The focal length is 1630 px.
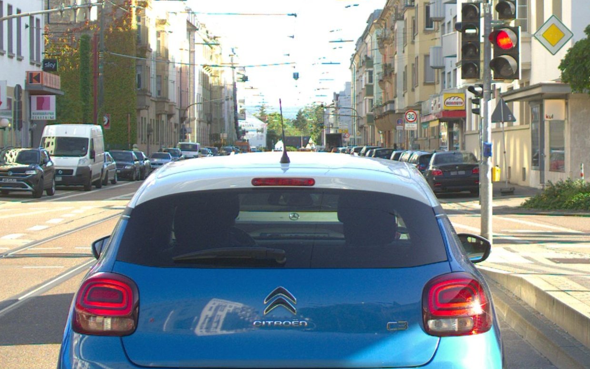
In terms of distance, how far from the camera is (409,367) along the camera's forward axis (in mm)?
5770

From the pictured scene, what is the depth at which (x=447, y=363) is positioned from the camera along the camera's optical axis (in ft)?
19.2

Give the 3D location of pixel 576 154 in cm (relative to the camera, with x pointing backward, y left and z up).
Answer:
(-4914, -850, 91)

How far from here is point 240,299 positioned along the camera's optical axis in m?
5.78

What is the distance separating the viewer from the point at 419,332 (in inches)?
230

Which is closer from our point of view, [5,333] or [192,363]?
[192,363]

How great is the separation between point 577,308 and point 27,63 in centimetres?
5749

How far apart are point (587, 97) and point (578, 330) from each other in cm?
3666

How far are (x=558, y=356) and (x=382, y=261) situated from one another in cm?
603

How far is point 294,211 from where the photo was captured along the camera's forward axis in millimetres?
5962

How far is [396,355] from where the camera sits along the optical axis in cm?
580

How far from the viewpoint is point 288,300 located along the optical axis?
583 cm

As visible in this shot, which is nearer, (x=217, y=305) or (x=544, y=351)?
(x=217, y=305)

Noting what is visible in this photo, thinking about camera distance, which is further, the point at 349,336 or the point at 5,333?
the point at 5,333

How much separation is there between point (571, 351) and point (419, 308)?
18.5 feet

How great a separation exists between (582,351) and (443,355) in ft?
18.3

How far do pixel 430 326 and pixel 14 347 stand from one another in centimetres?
725

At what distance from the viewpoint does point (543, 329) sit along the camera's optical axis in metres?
12.6

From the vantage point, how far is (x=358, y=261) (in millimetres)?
5901

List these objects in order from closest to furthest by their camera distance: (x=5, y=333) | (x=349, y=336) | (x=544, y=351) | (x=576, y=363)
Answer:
1. (x=349, y=336)
2. (x=576, y=363)
3. (x=544, y=351)
4. (x=5, y=333)

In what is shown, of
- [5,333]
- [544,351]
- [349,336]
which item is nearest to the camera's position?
[349,336]

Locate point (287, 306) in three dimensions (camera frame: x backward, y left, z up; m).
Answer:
(-5.76, 0.02, -0.42)

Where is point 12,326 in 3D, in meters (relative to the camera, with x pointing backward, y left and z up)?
(-13.98, 2.40, -1.20)
